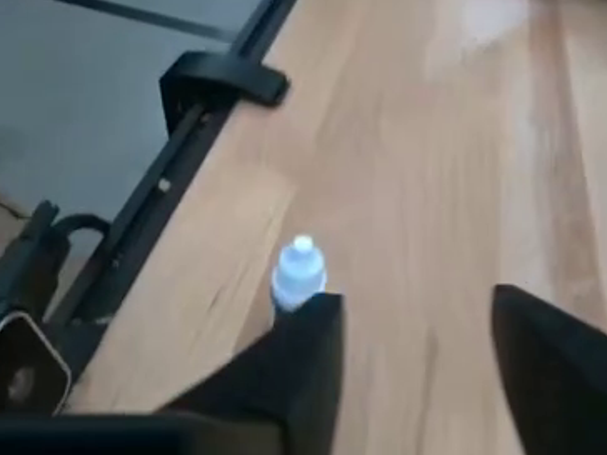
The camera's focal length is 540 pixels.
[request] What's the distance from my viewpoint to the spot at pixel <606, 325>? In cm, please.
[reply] 20.9 cm
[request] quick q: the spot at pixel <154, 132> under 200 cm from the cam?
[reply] Yes
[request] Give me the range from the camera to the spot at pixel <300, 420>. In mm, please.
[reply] 68 mm
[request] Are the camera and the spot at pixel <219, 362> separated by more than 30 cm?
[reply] No
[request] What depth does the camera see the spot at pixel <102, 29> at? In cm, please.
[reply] 180.0 cm
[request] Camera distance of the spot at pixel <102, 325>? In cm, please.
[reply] 19.7 cm
